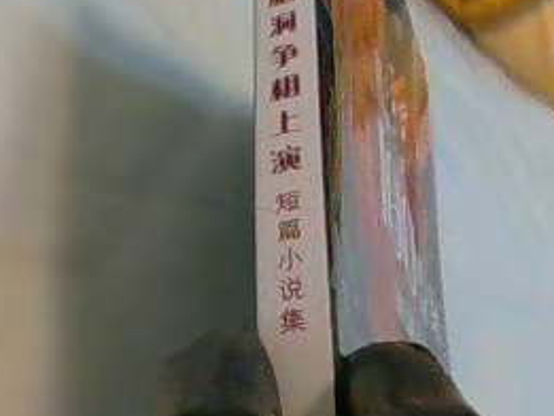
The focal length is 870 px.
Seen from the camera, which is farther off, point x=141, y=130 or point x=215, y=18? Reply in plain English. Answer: Point x=215, y=18 is the farther one.
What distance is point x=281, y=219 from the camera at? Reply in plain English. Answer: It's about 9.9 centimetres away.
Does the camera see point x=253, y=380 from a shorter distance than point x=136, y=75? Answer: Yes
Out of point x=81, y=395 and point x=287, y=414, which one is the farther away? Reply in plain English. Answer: Point x=81, y=395 is the more distant one.
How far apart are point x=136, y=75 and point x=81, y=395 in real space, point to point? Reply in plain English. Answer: Around 8.8 centimetres.
